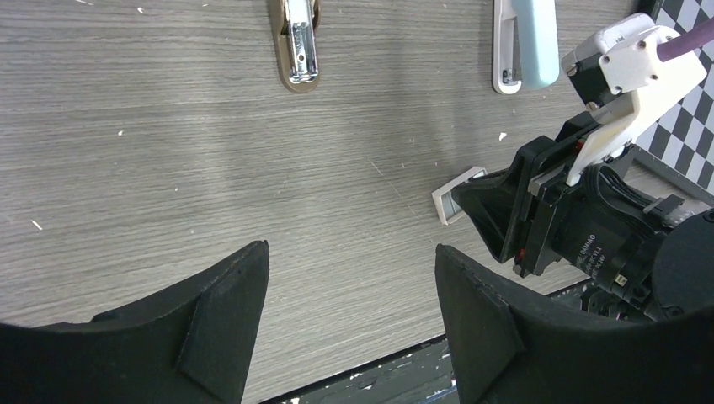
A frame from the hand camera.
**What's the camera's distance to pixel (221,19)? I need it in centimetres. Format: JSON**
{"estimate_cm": 23.0}

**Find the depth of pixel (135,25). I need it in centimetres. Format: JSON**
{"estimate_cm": 21.1}

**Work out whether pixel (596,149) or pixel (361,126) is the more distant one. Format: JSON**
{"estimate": "pixel (361,126)"}

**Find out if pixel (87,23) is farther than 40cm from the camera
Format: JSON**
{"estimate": false}

